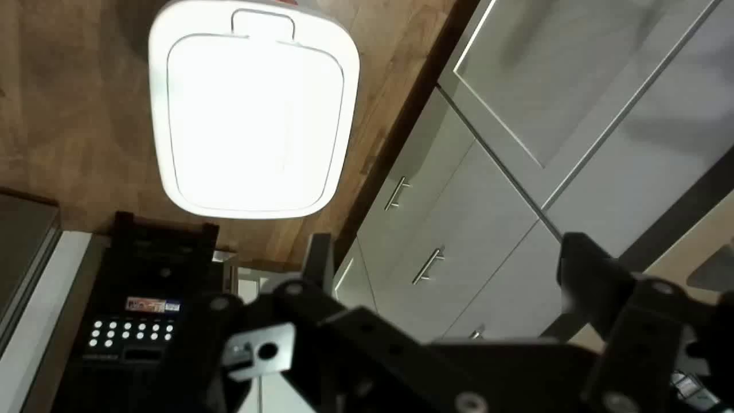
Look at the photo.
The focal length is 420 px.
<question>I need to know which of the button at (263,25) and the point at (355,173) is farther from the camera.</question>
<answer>The point at (355,173)</answer>
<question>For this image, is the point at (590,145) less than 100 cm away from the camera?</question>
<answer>Yes</answer>
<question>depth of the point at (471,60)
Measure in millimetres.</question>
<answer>Approx. 1079 mm</answer>
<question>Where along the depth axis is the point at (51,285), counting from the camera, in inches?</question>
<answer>Approx. 49.2 in</answer>
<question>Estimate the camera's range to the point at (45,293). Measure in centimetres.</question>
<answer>Approx. 122.7 cm</answer>
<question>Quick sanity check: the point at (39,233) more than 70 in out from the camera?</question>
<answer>No</answer>
